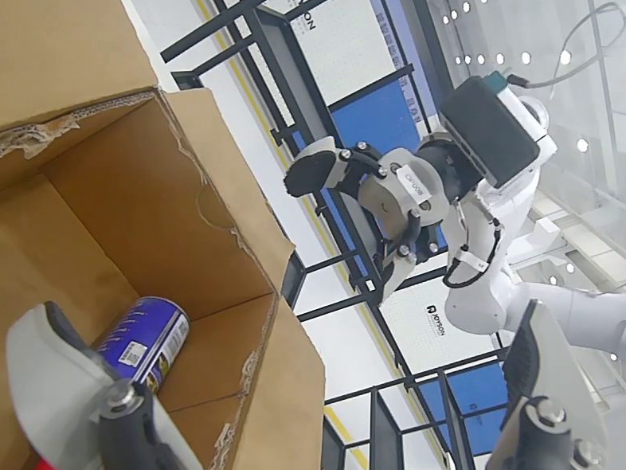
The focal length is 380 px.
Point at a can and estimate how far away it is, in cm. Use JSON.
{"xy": [143, 344], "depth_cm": 33.8}
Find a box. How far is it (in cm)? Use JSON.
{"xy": [80, 189], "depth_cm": 36.6}
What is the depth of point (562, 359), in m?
0.096
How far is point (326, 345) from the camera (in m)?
2.710
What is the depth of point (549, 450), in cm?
7.4
